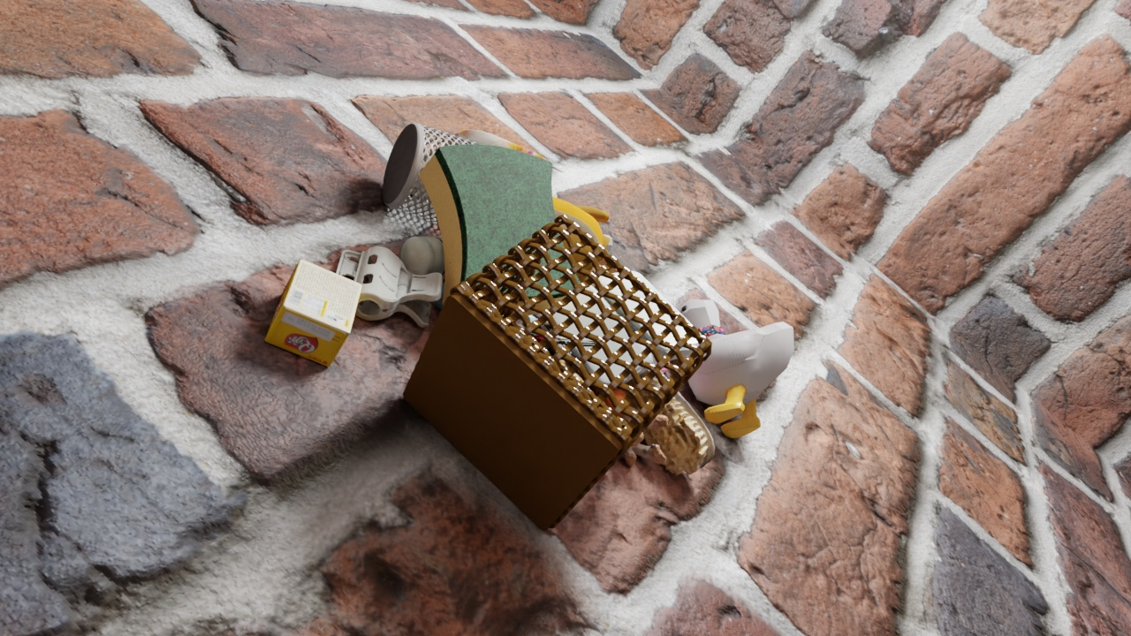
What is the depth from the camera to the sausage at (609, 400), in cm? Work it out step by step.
Edges: (570, 353), (626, 406)
Physical size across the line of sight ≈ 11.5 cm
Apparent size = √((626 − 570)² + (406 − 353)²) = 77 px
Focal length ≈ 810 px
Depth = focal length × physical size / apparent size = 810 × 11.5 / 77 = 121.0 cm
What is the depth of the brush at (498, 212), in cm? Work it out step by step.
Edges: (448, 145), (448, 297)
Physical size across the line of sight ≈ 22.5 cm
Apparent size = 297 − 145 = 152 px
Depth = focal length × physical size / apparent size = 810 × 22.5 / 152 = 119.9 cm
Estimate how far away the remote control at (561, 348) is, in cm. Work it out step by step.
Edges: (560, 330), (567, 369)
Physical size across the line of sight ≈ 6.1 cm
Apparent size = √((567 − 560)² + (369 − 330)²) = 40 px
Depth = focal length × physical size / apparent size = 810 × 6.1 / 40 = 123.5 cm
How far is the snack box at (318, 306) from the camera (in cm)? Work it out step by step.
Edges: (332, 271), (297, 355)
Physical size across the line of sight ≈ 11.0 cm
Apparent size = √((332 − 297)² + (355 − 271)²) = 91 px
Depth = focal length × physical size / apparent size = 810 × 11.0 / 91 = 97.9 cm
